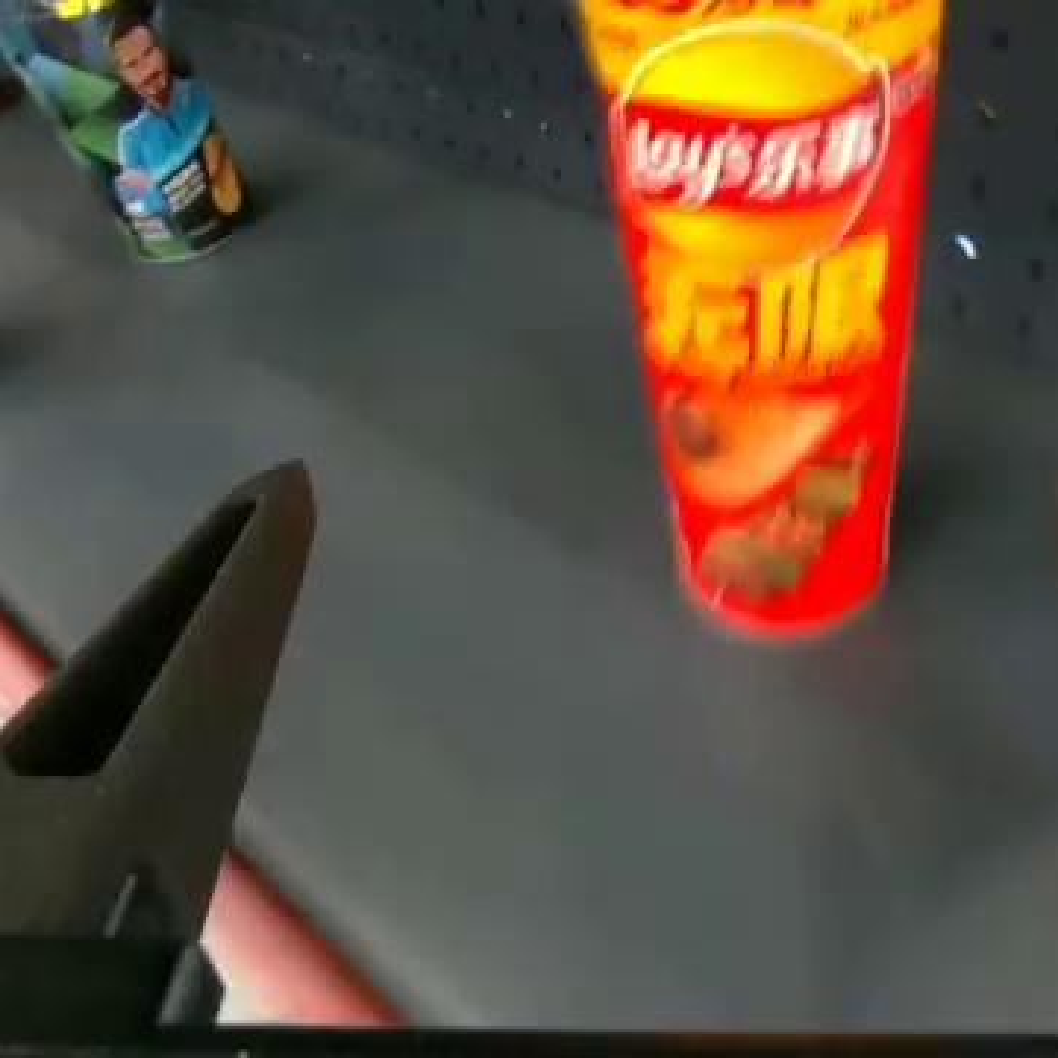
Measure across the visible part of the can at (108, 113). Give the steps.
Real span ≈ 6.6 cm
Opposite edges: (64, 143), (186, 62)
Span in the image = √((186 - 64)² + (143 - 62)²) = 146 px
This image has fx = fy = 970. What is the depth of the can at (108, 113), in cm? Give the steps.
Distance = focal length × real span / span in the image = 970 × 6.6 / 146 = 43.8 cm
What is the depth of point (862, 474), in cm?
24.0
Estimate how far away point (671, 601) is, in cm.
30.9
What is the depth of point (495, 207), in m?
0.47
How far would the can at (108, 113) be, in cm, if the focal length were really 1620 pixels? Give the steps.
Distance = focal length × real span / span in the image = 1620 × 6.6 / 146 = 73.2 cm
